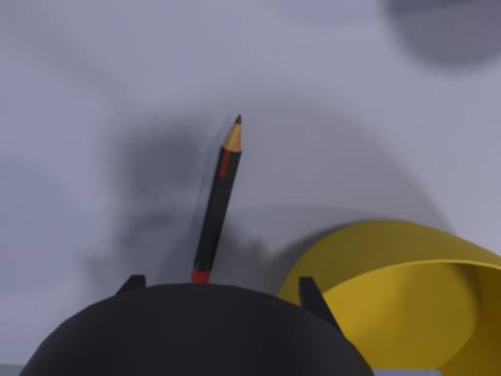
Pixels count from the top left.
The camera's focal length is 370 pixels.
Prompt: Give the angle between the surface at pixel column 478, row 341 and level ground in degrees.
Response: 72

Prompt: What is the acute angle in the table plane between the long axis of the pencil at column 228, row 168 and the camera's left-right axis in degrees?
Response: 76

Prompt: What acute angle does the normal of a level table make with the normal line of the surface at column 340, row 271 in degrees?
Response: 85

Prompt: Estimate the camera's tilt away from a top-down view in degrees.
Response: 20

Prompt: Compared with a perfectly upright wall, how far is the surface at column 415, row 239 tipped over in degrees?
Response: 9

